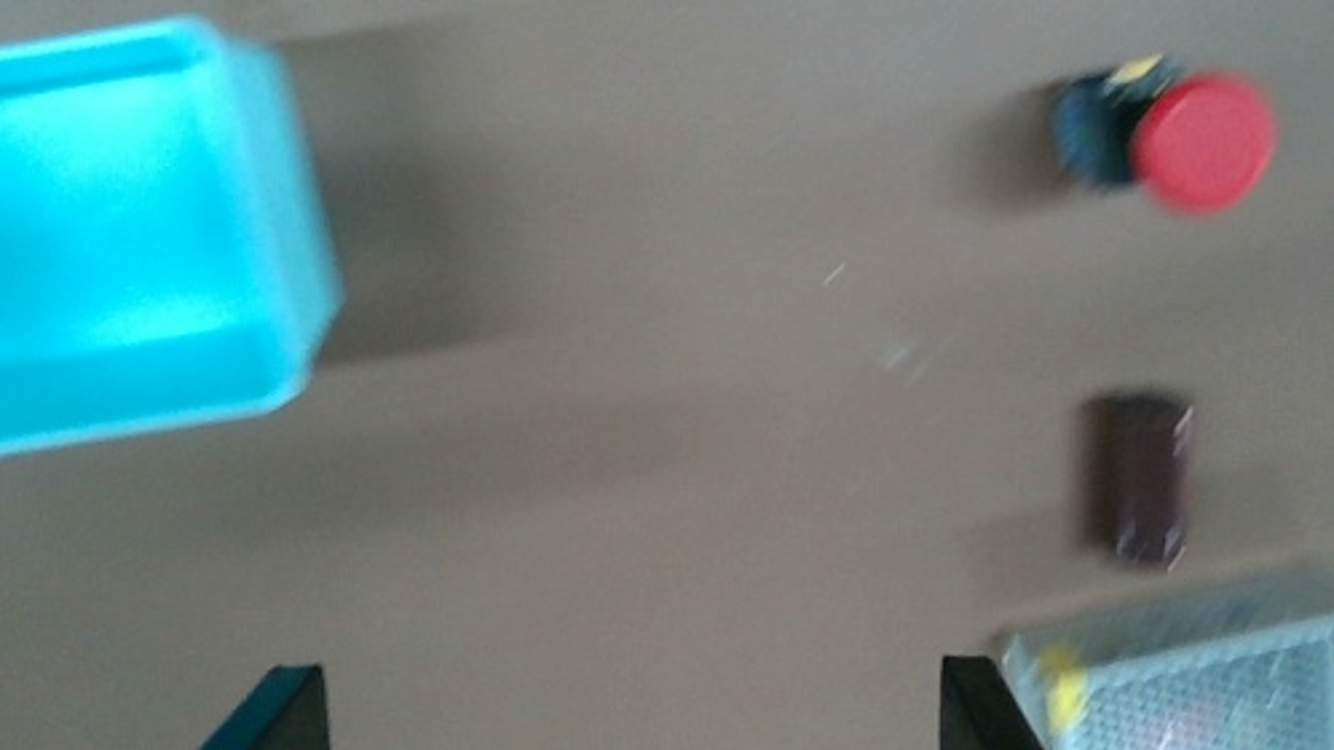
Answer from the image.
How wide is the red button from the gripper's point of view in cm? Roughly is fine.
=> roughly 4 cm
